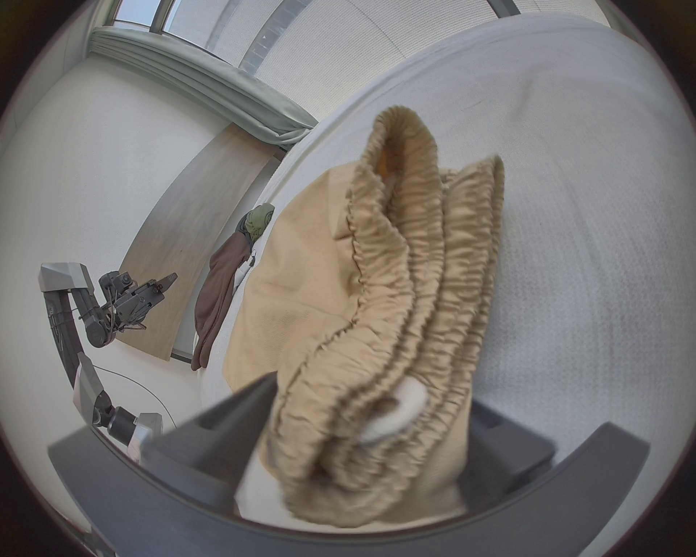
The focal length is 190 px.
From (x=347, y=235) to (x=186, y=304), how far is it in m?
1.005

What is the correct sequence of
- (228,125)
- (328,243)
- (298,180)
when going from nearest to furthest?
1. (328,243)
2. (298,180)
3. (228,125)

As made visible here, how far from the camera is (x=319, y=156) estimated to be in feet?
1.278

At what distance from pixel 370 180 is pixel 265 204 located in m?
0.517

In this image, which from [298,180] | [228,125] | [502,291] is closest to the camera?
[502,291]

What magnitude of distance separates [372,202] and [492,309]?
6.5 cm

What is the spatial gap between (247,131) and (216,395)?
1491mm

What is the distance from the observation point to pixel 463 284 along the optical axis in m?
0.065

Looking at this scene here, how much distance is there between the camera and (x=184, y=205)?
0.747 meters

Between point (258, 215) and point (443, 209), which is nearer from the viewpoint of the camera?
point (443, 209)

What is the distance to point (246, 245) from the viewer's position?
476 millimetres

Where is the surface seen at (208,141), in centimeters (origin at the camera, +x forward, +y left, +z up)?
(86.1, 90.1, 88.4)

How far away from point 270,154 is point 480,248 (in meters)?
1.460

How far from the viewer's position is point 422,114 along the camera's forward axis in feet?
0.529

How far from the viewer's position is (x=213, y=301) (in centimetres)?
45.8

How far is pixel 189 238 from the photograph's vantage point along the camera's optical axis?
29.90 inches

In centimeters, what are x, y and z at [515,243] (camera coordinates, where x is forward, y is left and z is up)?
(6.5, -7.4, 1.6)

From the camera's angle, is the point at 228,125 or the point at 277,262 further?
the point at 228,125

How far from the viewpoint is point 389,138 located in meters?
0.069

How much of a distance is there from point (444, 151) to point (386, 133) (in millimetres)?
85

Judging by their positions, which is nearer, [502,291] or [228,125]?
[502,291]

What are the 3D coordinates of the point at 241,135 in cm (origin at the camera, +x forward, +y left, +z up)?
(96.3, 71.6, 96.5)

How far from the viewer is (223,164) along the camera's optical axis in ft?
2.934
